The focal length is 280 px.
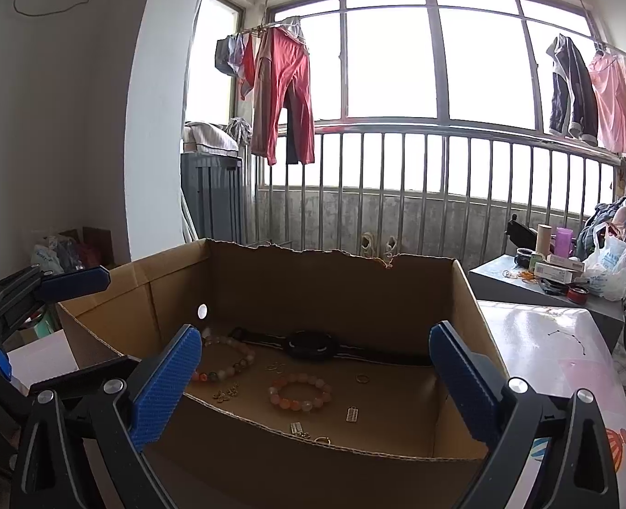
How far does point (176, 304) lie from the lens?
0.326 metres

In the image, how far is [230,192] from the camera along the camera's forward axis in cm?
153.9

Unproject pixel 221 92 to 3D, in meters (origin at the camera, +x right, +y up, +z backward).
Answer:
(-0.767, 1.347, -1.995)

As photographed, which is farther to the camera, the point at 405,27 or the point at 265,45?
the point at 405,27

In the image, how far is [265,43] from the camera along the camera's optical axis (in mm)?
1319

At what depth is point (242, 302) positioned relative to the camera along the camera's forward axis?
0.376 metres

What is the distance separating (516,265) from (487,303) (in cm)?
67.0

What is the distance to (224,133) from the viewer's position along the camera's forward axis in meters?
1.850

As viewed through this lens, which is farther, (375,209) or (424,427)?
(375,209)

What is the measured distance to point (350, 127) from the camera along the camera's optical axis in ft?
6.163

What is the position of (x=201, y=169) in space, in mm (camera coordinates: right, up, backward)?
(-560, 427, -1302)

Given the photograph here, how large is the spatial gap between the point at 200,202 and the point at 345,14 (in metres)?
1.977

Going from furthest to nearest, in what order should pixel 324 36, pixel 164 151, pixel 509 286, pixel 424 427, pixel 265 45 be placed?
pixel 324 36
pixel 265 45
pixel 164 151
pixel 509 286
pixel 424 427

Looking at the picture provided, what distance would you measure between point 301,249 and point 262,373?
198.8cm

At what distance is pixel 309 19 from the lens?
73.72 inches

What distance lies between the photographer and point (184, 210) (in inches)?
48.25

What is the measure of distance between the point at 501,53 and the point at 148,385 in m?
2.461

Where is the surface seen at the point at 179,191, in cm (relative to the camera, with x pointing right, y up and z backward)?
(-58.7, 27.6, -112.3)

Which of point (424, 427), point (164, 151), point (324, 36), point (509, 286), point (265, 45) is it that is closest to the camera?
point (424, 427)

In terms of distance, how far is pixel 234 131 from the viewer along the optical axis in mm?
2064

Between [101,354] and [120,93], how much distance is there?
1.147 meters

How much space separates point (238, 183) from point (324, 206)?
75.0 cm
